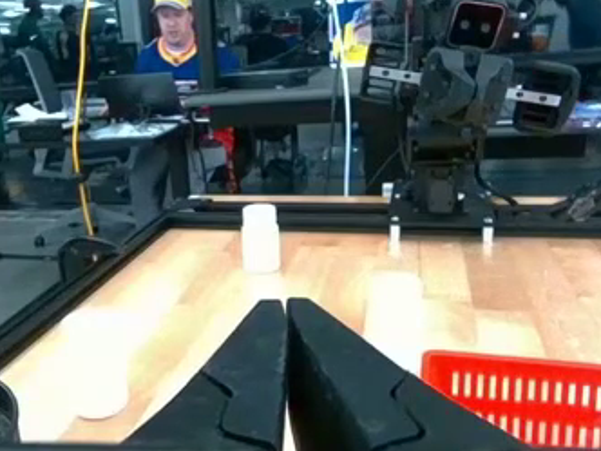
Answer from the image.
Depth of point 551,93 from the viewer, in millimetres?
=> 567 mm
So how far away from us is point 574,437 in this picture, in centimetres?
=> 35.8 cm
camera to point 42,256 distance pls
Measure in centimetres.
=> 277.0 cm
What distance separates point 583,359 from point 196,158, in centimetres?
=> 201.0 cm
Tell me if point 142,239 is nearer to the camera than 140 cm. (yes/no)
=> Yes
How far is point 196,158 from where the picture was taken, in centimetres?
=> 233.4 cm
